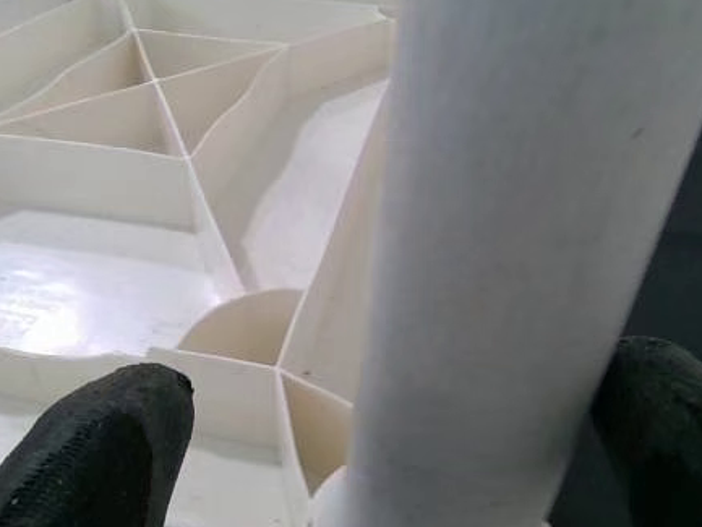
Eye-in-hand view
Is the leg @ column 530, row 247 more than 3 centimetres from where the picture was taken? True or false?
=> True.
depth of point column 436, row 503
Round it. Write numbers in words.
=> Nine centimetres.
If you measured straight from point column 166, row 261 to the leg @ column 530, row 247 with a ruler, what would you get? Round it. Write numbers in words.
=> Twenty centimetres.
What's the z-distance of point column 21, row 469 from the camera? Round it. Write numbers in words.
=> Seven centimetres.
